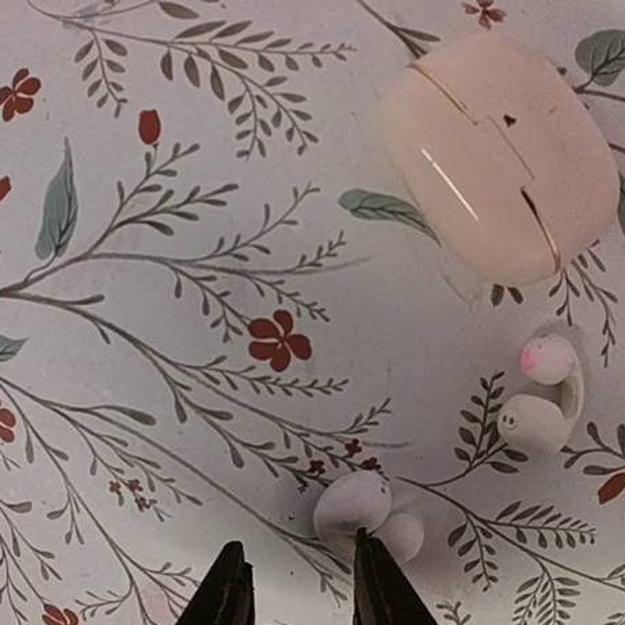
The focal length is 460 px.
**Question:** To aim at the white earbud at (536,423), where should the TCP go, across and up or down? Roughly is fine. Answer in a sentence.
**Answer:** The lateral and vertical move bringing the gripper in line with the white earbud at (536,423) is 5 cm right and 3 cm up.

**Question:** remaining fingertip advance to the white earbud at (536,423)? Roughly is fine. Answer in a sentence.
**Answer:** Looking down the gripper's axis, the fingertips are behind the white earbud at (536,423) by 1 cm.

